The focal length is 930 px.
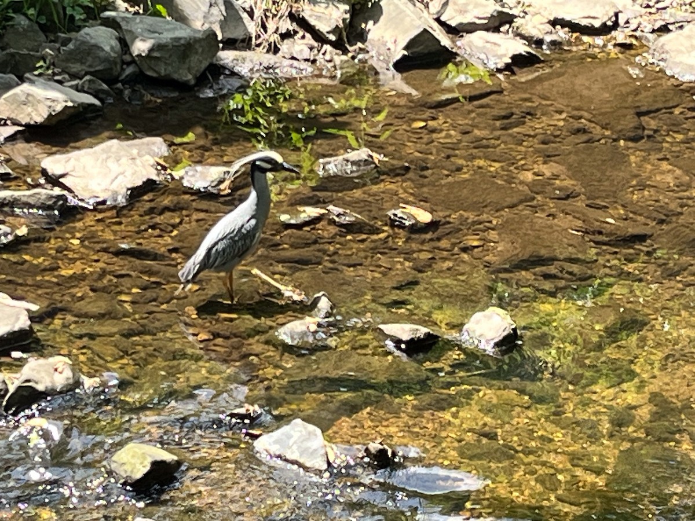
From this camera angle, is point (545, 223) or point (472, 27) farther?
point (472, 27)

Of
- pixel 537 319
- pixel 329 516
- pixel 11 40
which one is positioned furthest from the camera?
pixel 11 40

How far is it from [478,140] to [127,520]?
5.20 m

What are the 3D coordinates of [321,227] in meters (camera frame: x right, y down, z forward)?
(-0.18, -0.23, 6.50)

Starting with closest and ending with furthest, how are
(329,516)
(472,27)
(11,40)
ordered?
(329,516) < (11,40) < (472,27)

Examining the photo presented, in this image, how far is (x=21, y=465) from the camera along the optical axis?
13.2 ft

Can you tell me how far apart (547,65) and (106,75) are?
4.54m

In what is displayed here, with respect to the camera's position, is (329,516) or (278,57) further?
(278,57)

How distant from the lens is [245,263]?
6.09m

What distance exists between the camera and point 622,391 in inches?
191

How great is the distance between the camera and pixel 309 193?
697 cm

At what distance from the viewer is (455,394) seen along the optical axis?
4.78m

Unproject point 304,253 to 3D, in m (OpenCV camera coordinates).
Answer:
(-0.28, -0.05, 6.17)

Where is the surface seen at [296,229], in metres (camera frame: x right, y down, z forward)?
(-0.35, -0.22, 6.47)

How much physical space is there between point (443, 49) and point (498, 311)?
17.0ft

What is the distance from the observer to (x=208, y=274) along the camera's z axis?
19.7 feet

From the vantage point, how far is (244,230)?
570 cm

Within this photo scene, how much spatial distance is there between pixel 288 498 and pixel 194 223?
9.83ft

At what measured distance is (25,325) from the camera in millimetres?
4918

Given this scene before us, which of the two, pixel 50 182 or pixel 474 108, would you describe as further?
pixel 474 108

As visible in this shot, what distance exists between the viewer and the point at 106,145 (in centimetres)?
710

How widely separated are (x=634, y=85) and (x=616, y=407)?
5.50m

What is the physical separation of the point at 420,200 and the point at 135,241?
2.14 meters
